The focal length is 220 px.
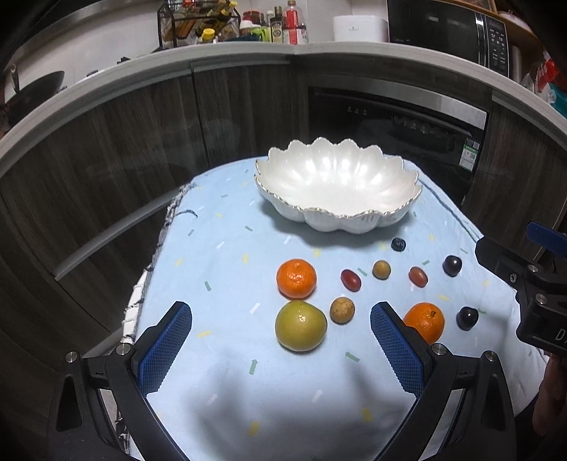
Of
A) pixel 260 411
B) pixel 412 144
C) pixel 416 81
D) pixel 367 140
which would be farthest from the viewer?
pixel 367 140

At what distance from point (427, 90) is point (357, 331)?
0.584 meters

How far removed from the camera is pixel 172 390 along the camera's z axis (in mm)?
159

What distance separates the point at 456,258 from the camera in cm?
22.6

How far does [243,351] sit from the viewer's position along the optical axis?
0.195 meters

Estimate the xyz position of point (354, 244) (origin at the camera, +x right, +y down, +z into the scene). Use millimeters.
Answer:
(108, 3, 297)

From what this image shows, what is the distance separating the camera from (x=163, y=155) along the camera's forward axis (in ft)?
1.571

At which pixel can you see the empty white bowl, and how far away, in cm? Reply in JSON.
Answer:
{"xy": [336, 184], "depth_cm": 41.1}

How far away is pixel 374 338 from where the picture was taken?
0.193 m

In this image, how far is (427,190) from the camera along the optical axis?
1.267ft

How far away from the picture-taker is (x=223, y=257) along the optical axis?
0.292 metres

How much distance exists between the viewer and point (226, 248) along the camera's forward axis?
0.306 m

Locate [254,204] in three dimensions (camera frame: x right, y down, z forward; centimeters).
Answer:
(-4.4, -6.8, 38.4)

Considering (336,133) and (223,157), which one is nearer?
(223,157)

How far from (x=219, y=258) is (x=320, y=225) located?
143mm

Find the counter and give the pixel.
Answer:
[236,55]

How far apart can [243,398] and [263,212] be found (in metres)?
0.281

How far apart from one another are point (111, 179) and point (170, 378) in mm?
480

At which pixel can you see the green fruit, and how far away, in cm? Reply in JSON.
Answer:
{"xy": [299, 325], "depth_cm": 17.3}

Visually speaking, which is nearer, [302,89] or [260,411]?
[260,411]
